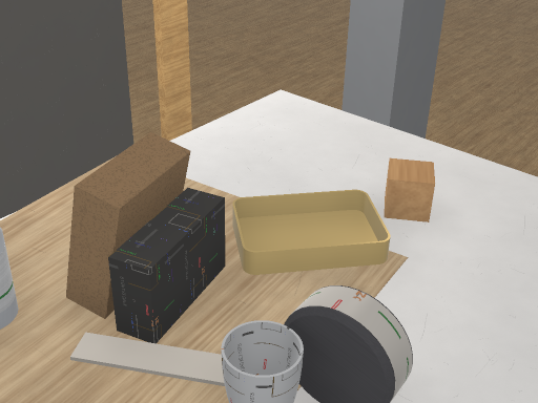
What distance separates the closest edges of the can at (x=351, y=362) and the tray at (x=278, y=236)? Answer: Approx. 0.107 m
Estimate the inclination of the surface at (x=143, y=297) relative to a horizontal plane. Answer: Approx. 90 degrees
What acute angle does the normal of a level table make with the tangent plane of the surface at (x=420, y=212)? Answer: Approx. 0 degrees
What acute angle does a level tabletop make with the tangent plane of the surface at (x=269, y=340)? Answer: Approx. 87 degrees
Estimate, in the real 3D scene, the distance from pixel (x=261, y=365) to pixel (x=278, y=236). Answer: Approx. 0.194 m
